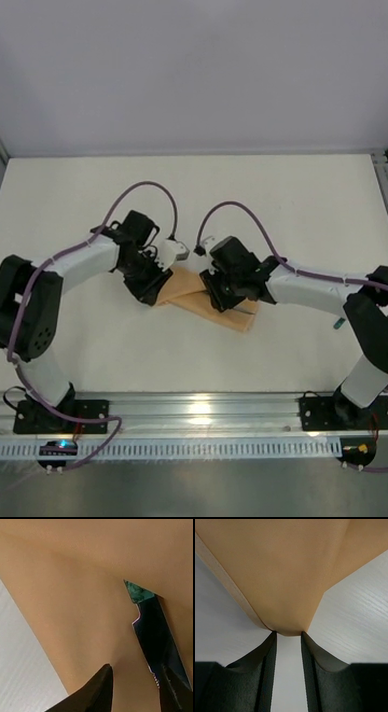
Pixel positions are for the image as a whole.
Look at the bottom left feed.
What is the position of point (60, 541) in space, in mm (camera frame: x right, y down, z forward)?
(-16, -34, 143)

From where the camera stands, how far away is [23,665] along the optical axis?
7.19 inches

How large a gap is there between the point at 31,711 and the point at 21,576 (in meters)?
0.087

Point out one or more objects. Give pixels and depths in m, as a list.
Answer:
- knife [153, 636]: 0.145 m

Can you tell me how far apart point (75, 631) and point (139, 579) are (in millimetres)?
43

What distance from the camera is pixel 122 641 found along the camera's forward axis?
15.0 cm

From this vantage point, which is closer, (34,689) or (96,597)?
(96,597)

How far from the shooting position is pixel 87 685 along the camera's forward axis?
0.368ft

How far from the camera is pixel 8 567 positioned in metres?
0.161

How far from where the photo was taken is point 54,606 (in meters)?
0.156

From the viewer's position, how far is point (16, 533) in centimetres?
15.0

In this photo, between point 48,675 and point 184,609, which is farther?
point 48,675

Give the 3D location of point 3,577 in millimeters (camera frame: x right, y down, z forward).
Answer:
(-48, -20, 164)

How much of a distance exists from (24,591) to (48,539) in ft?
0.103

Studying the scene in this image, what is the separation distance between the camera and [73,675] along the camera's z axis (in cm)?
16.1

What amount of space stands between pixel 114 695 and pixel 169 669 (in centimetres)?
4.1

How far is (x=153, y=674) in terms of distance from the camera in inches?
5.91
